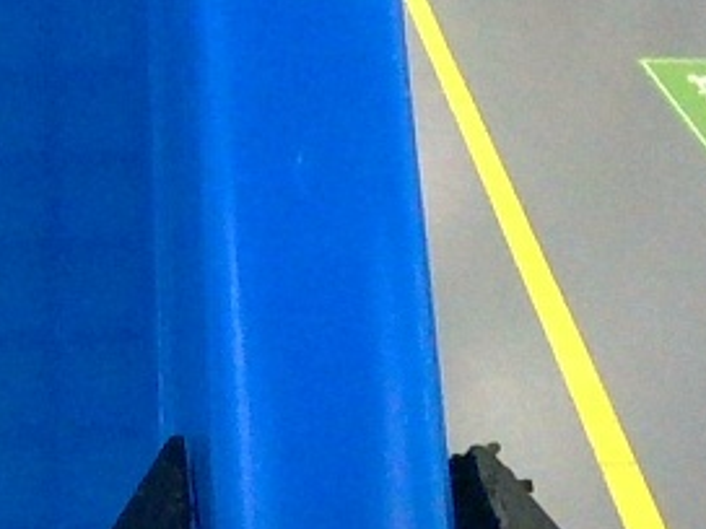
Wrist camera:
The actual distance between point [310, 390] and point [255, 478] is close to 0.3 in.
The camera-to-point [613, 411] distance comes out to 67.0 in.
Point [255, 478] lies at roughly 2.9 in from the camera.
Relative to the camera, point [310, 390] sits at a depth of 3.0 in.
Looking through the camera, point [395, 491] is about 3.0 in away.
